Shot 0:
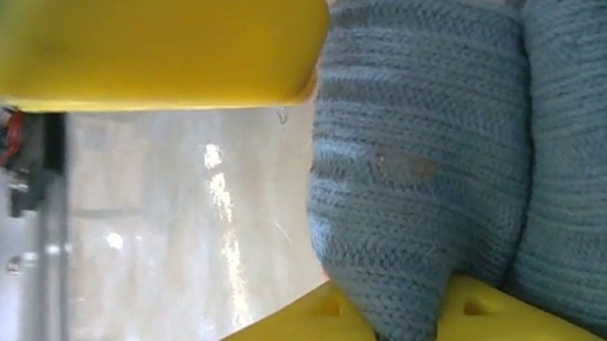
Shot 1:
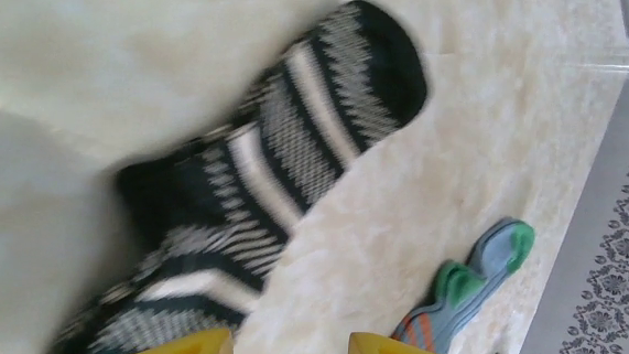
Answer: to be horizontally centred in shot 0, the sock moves left.
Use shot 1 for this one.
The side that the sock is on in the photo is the left.
